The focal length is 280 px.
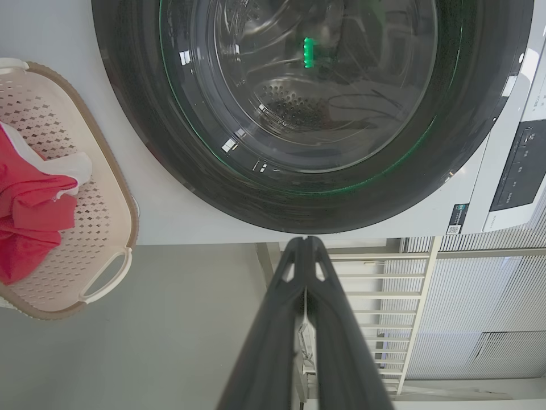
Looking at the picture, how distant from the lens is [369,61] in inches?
15.14

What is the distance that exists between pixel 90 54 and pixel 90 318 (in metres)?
0.50

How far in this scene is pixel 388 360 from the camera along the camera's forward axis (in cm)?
197.4

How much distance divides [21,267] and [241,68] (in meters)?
0.43

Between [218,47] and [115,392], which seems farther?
[115,392]

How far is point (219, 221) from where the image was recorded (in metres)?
0.51

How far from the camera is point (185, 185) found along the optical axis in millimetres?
457

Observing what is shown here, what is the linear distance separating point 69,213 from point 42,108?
0.496ft

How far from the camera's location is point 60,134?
1.485 ft

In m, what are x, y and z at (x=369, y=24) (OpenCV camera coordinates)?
(0.128, -0.241, 0.360)

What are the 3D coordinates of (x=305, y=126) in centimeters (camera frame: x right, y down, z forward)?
(5.4, -12.7, 45.1)

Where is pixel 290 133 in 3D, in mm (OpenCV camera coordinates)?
(31, -118, 459)

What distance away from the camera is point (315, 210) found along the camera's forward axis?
0.46 metres

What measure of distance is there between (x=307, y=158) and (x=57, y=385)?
2.061ft

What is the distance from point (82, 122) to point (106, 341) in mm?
489

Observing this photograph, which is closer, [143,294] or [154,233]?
[154,233]

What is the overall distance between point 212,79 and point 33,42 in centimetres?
27.3

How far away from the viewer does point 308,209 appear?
463 millimetres

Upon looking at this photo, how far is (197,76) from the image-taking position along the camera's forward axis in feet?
1.36

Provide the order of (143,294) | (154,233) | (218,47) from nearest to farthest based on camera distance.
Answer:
(218,47) < (154,233) < (143,294)

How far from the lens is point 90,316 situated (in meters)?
0.60

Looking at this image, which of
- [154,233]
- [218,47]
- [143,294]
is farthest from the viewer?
[143,294]
